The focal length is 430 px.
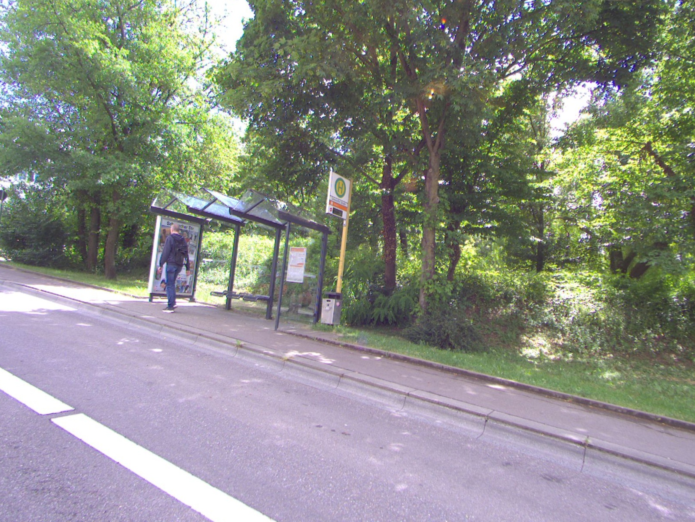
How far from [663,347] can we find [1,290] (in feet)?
53.3

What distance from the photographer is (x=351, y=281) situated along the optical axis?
14.8 metres

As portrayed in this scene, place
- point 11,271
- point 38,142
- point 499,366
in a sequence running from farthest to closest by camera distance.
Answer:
point 11,271, point 38,142, point 499,366

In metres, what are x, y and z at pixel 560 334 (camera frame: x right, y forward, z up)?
(5.63, 11.01, -1.87)

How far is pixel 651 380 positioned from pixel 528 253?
11.7 meters

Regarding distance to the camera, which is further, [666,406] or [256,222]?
[256,222]

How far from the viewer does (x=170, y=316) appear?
9.31 metres

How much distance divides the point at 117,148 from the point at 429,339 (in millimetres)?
14182

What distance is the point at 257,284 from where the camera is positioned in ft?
55.9

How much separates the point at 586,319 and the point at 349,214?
23.5 ft

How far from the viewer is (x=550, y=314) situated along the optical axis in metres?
11.8

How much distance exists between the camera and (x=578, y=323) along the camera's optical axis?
1128 centimetres

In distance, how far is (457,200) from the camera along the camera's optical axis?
1145cm

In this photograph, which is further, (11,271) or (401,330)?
(11,271)

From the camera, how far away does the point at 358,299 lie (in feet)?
43.4

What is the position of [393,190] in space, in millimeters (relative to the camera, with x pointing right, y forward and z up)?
(1492, 13697, 2156)

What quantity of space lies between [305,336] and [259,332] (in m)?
0.91

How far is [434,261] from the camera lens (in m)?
9.89

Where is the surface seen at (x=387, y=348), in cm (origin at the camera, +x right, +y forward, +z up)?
(76, 797, -158)

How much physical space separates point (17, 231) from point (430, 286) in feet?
61.5

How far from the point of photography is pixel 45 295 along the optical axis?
10.6 meters

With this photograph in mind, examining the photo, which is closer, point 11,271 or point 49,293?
point 49,293

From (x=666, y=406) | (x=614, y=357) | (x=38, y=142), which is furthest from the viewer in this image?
(x=38, y=142)
